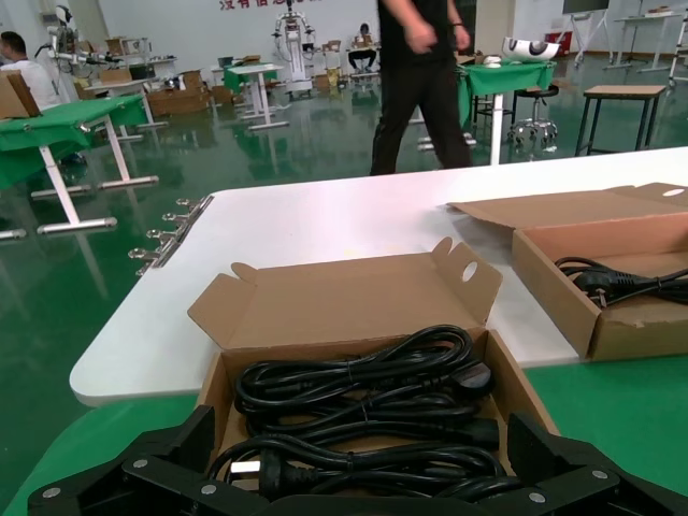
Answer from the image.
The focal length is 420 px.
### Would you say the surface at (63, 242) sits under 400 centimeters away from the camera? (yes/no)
Yes.

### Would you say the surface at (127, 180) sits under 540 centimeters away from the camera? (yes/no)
Yes.

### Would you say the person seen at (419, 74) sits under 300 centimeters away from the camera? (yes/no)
Yes.

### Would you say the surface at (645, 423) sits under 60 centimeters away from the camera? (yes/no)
Yes.

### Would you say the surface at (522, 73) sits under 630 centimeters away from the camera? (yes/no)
Yes.

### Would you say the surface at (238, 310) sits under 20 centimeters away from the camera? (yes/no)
No.

